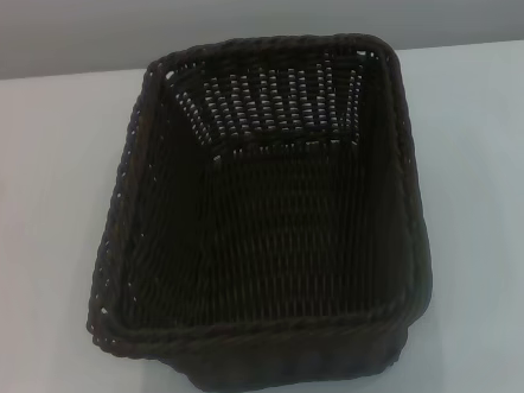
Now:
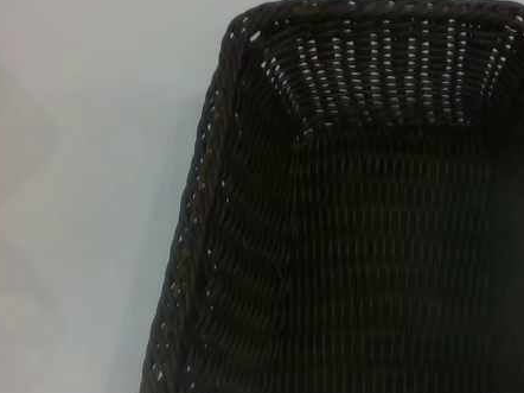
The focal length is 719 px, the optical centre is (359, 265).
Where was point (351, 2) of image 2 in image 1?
[240, 44]
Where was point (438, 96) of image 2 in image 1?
[317, 116]
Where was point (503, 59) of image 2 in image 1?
[360, 77]
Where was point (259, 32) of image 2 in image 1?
[172, 72]
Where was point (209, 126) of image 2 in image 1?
[137, 127]
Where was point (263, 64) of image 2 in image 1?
[177, 96]
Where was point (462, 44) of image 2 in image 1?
[329, 70]
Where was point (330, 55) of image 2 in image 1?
[229, 88]
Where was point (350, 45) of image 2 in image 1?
[244, 79]
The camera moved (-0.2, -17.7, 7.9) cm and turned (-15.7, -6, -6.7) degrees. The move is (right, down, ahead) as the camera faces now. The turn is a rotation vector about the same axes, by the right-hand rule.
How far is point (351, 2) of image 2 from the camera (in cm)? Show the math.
Same point in image 1: (240, 44)
Lens distortion: small
Without the rotation = (240, 44) rotated by (15.7, 6, 6.7) degrees = (348, -204)
Disparity in y = -204 − 2 = -206 px
Pixels from centre = -204 − 265 = -469 px
Depth = (focal length × move down − pixels from centre × move ahead) / disparity = (719 × (-17.7) − (-469) × 7.9) / (-206) = (-12726.3 − (-3705.1)) / (-206) = -9021.2 / (-206) = 43.8 cm
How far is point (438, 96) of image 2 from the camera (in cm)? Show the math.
Same point in image 1: (317, 116)
Lens distortion: small
Without the rotation = (317, 116) rotated by (15.7, 6, 6.7) degrees = (424, -108)
Disparity in y = -108 − 96 = -204 px
Pixels from centre = -108 − 265 = -373 px
Depth = (focal length × move down − pixels from centre × move ahead) / disparity = (719 × (-17.7) − (-373) × 7.9) / (-204) = (-12726.3 − (-2946.7)) / (-204) = -9779.6 / (-204) = 47.9 cm
